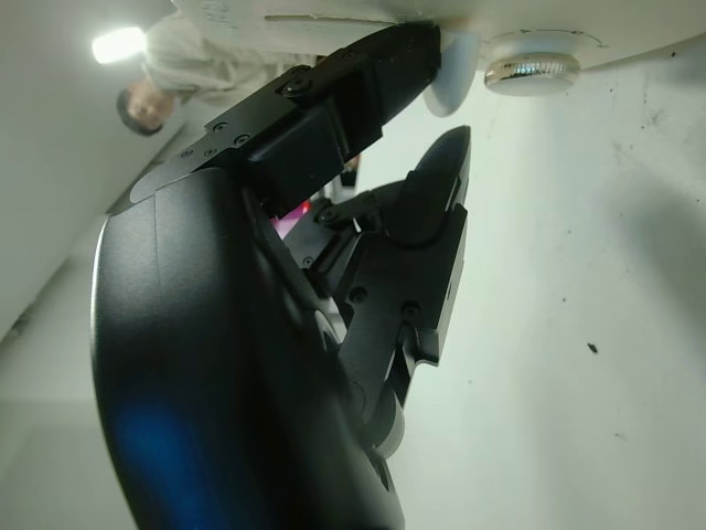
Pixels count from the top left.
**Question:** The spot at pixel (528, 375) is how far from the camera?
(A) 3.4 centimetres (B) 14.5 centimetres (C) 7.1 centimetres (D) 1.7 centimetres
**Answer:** B

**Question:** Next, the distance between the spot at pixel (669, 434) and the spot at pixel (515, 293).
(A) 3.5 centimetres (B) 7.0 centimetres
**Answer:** B

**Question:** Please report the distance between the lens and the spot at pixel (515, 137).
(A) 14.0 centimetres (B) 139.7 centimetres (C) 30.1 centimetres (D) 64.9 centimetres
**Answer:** A

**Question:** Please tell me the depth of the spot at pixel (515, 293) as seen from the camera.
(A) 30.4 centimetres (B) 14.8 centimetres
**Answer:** B

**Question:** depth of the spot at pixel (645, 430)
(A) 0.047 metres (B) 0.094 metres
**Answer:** B

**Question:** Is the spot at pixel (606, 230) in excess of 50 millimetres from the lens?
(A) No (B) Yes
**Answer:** B

